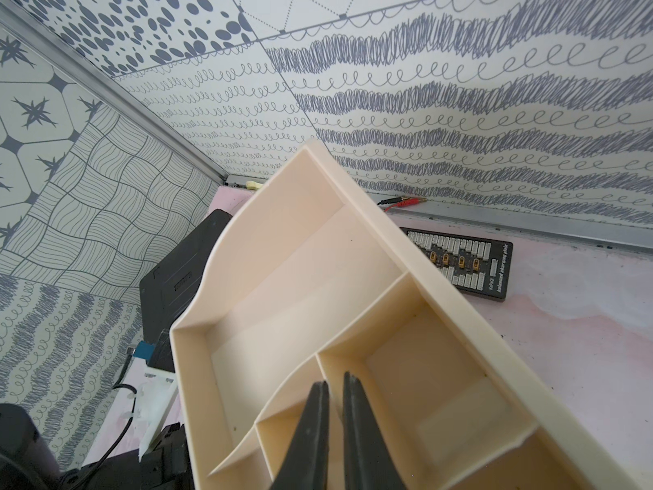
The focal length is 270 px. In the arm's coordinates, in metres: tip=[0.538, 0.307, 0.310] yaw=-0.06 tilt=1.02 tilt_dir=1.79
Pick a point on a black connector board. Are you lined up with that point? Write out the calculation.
Black connector board: pixel (472, 261)
Going straight down, the gripper lands at: (333, 396)
Gap right in the picture ≈ 0.075 m
Gap up in the picture ≈ 0.143 m
Picture right, in the arm's axes = (cos(yaw), sin(yaw)) = (cos(-0.06), sin(-0.06)) = (0.998, -0.060)
Picture up, in the arm's axes = (-sin(yaw), cos(yaw)) = (0.060, 0.998)
Move = gap right · picture right + gap up · picture up = 0.075 · (0.998, -0.060) + 0.143 · (0.060, 0.998) = (0.083, 0.138) m
Goal = tip + move = (0.538, 0.307) + (0.083, 0.138) = (0.621, 0.445) m
Distance to move = √(0.083² + 0.138²) = 0.161 m
Lined up (within 0.02 m)? 0.161 ≥ 0.02, so no
